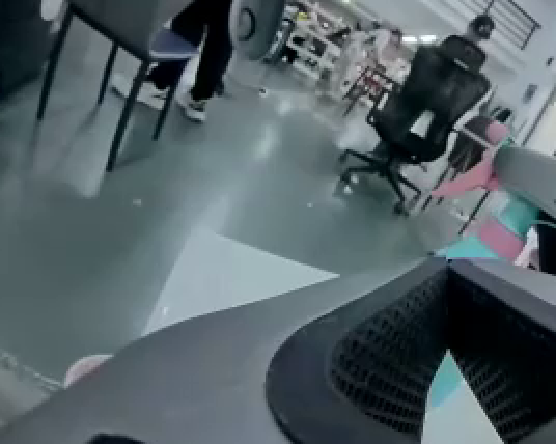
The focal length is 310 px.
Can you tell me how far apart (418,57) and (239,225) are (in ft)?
4.226

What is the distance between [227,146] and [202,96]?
310 millimetres

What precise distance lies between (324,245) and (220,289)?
1103mm

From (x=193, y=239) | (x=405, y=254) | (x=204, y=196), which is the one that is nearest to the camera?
(x=193, y=239)

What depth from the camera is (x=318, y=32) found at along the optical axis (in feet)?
15.045

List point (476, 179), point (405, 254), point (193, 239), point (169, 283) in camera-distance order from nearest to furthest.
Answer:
point (476, 179) < point (169, 283) < point (193, 239) < point (405, 254)

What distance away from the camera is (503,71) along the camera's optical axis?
4546 mm

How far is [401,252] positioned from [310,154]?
92.4 centimetres

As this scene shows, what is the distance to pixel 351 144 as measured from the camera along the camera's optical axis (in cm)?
265.2

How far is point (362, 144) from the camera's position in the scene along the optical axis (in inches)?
105.78

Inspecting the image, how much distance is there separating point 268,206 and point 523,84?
5833mm

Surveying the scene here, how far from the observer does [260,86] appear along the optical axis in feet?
9.891

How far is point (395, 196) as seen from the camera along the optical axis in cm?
207.4

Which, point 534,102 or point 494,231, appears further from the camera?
point 534,102

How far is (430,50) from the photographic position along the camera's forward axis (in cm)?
143.5

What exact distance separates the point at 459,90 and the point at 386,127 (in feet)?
1.623

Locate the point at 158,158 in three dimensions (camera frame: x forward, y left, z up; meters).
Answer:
(1.347, 0.479, 0.223)

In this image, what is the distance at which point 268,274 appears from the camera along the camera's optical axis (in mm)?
324

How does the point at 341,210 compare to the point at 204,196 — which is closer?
the point at 204,196

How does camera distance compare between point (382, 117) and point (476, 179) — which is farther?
point (382, 117)

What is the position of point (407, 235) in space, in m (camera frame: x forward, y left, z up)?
(1.677, -0.677, -0.102)

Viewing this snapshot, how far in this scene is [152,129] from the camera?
1.488m

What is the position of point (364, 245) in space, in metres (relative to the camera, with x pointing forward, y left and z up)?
(1.466, -0.375, -0.119)
